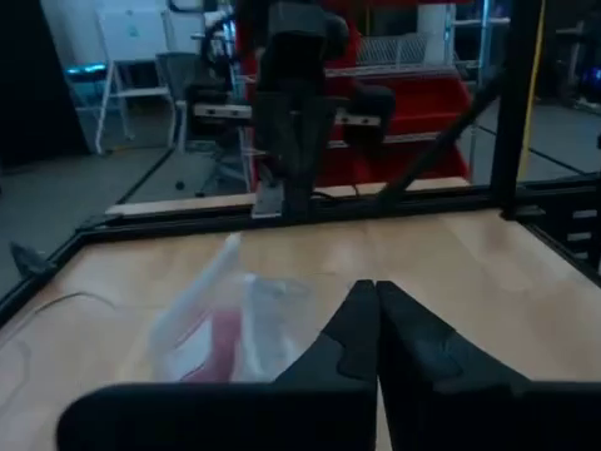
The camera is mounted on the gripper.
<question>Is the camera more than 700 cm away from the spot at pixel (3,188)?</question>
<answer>No.</answer>
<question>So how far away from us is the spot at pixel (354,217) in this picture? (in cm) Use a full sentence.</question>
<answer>The image puts the spot at pixel (354,217) at a depth of 69.9 cm.</answer>
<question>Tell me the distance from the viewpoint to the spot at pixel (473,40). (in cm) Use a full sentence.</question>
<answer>The distance between the lens and the spot at pixel (473,40) is 233.9 cm.</answer>
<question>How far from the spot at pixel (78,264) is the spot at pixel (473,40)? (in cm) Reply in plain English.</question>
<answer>Straight-line distance, the spot at pixel (473,40) to the spot at pixel (78,264): 247.7 cm.</answer>
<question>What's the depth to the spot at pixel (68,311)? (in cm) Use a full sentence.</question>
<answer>The spot at pixel (68,311) is at a depth of 52.8 cm.</answer>
